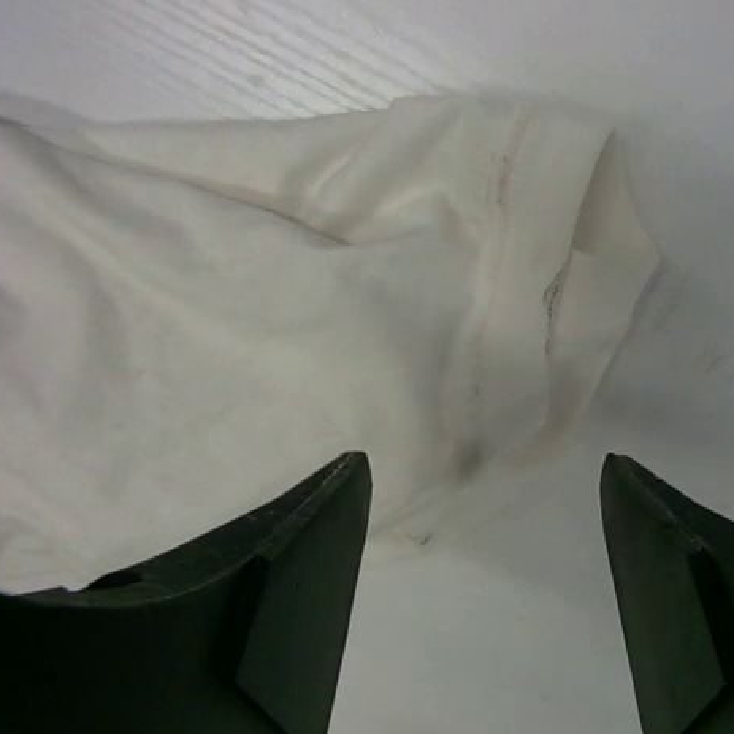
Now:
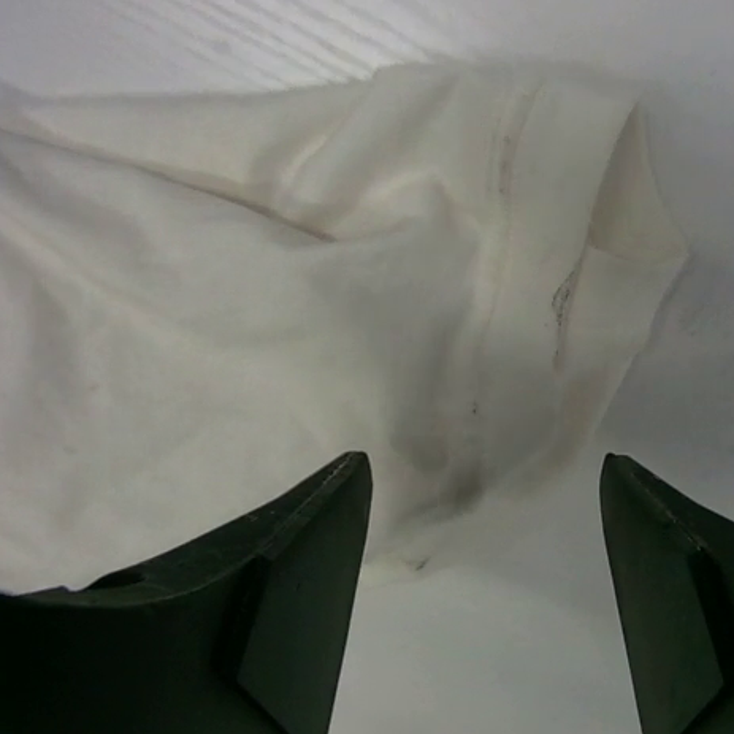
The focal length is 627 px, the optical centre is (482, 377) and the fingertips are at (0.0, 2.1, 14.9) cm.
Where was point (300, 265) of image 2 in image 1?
[323, 266]
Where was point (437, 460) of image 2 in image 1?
[442, 438]
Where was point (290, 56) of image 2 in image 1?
[317, 88]
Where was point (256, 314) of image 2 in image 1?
[284, 308]
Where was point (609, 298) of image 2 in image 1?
[592, 295]
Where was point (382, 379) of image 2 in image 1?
[394, 366]
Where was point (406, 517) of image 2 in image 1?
[413, 497]
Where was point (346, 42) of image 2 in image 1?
[366, 77]
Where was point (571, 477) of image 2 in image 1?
[562, 460]
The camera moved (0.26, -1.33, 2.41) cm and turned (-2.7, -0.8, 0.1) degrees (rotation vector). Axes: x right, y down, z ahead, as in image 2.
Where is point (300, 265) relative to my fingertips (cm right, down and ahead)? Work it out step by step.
Same point in image 1: (323, 266)
Lens distortion: small
Corrected for the turn = (323, 266) rotated by (2.7, 0.8, -0.1) degrees = (331, 236)
Parallax in x = 331 - 300 = 31 px
Pixels from centre = 331 - 482 = -151 px
Depth = (focal length × move right - pixels from centre × move ahead) / parallax = (627 × 0.26 - (-151) × 2.41) / 31 = (163.02 - (-363.91)) / 31 = 526.93 / 31 = 17.0 cm
Right of the camera = (x - centre x) × depth / focal length = (300 - 482) × 17.0 / 627 = -4.9 cm
Down from the camera = (y - centre y) × depth / focal length = (265 - 377) × 17.0 / 627 = -3.0 cm
From the fingertips = (right, down, depth) - fingertips = (-4.9, -3.0, 17.0) - (0.0, 2.1, 14.9) = (-4.9, -5.1, 2.1) cm
Between the fingers? no
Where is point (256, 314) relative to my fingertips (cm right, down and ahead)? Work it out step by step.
Same point in image 1: (284, 308)
Lens distortion: small
Corrected for the turn = (284, 308) rotated by (2.7, 0.8, -0.1) degrees = (292, 279)
Parallax in x = 292 - 256 = 36 px
Pixels from centre = 292 - 482 = -190 px
Depth = (focal length × move right - pixels from centre × move ahead) / parallax = (627 × 0.26 - (-190) × 2.41) / 36 = (163.02 - (-457.9)) / 36 = 620.92 / 36 = 17.2 cm
Right of the camera = (x - centre x) × depth / focal length = (256 - 482) × 17.2 / 627 = -6.2 cm
Down from the camera = (y - centre y) × depth / focal length = (314 - 377) × 17.2 / 627 = -1.7 cm
From the fingertips = (right, down, depth) - fingertips = (-6.2, -1.7, 17.2) - (0.0, 2.1, 14.9) = (-6.2, -3.8, 2.3) cm
Between the fingers? no
